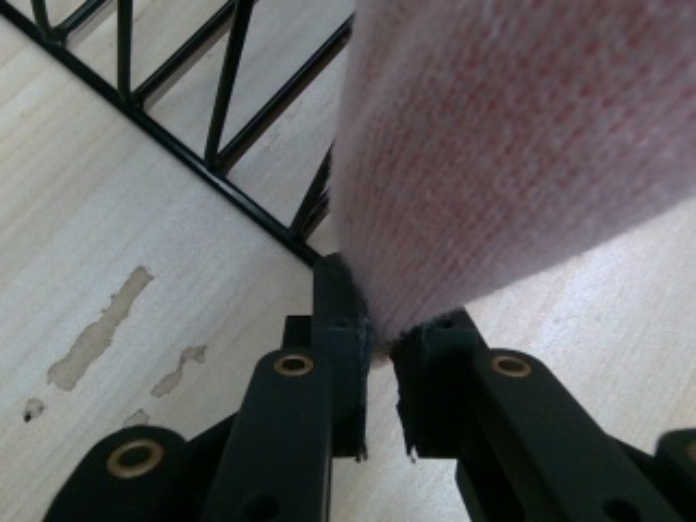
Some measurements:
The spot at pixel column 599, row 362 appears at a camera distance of 14 cm.
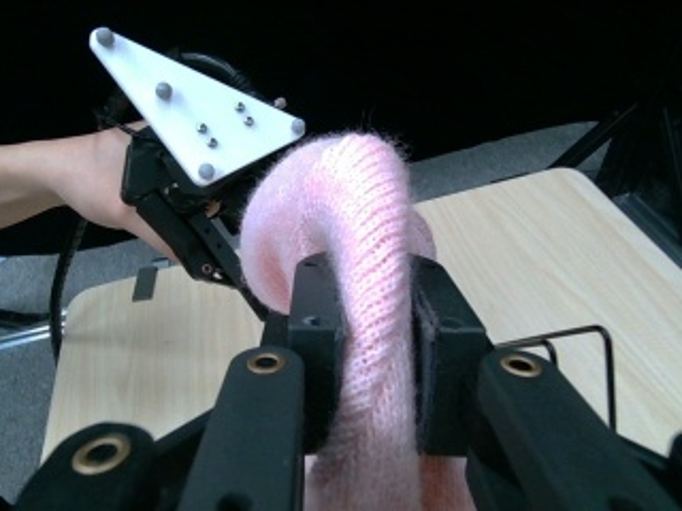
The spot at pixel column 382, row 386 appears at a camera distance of 8 cm.
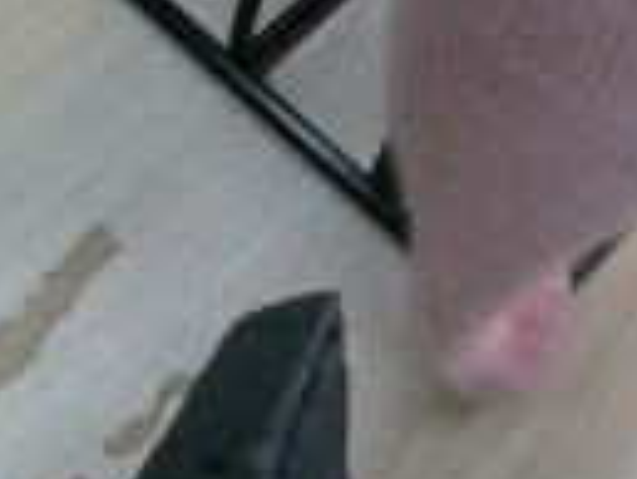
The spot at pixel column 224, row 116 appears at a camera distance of 18 cm.
